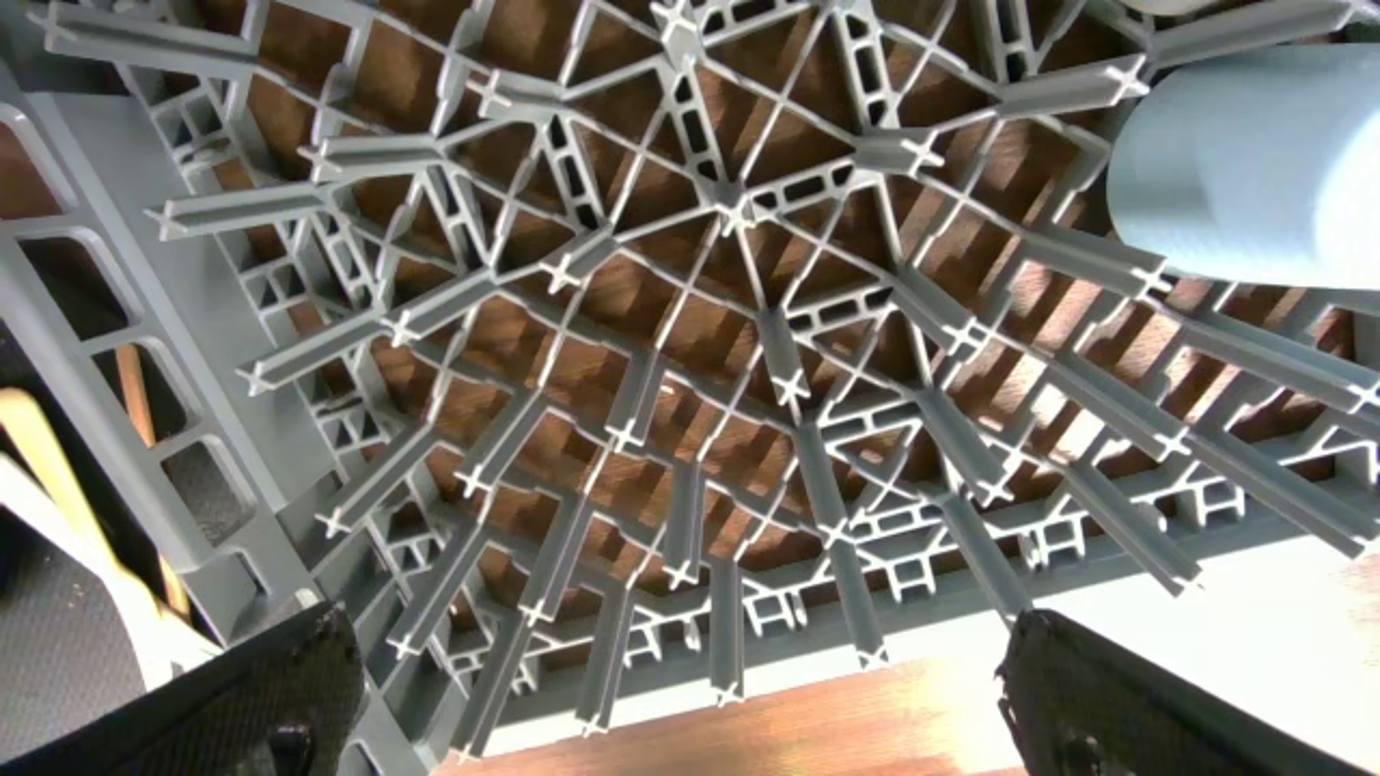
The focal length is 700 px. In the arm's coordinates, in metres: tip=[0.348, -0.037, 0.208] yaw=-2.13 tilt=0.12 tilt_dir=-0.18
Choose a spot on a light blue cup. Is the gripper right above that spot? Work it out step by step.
Light blue cup: at (1243, 175)
Where the gripper would land: (709, 312)
Gap right in the picture ≈ 0.153 m
Gap up in the picture ≈ 0.059 m
Picture right, in the arm's axes = (cos(yaw), sin(yaw)) = (cos(-2.13), sin(-2.13)) = (-0.531, -0.848)
Picture up, in the arm's axes = (-sin(yaw), cos(yaw)) = (0.848, -0.531)
Move = gap right × picture right + gap up × picture up = 0.153 × (-0.531, -0.848) + 0.059 × (0.848, -0.531) = (-0.031, -0.161) m
New position = tip + move = (0.348, -0.037) + (-0.031, -0.161) = (0.317, -0.198) m
Distance to move = √((-0.031)² + (-0.161)²) = 0.164 m
Lined up (within 0.02 m)? 0.164 ≥ 0.02, so no
